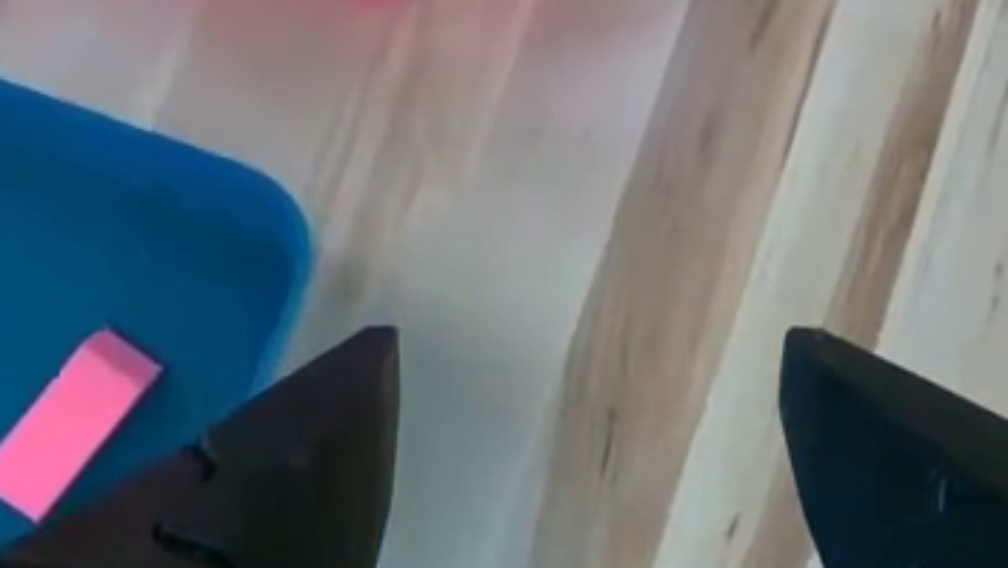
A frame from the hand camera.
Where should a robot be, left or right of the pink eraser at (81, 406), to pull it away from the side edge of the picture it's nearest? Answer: right
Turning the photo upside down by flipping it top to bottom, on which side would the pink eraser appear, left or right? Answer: left
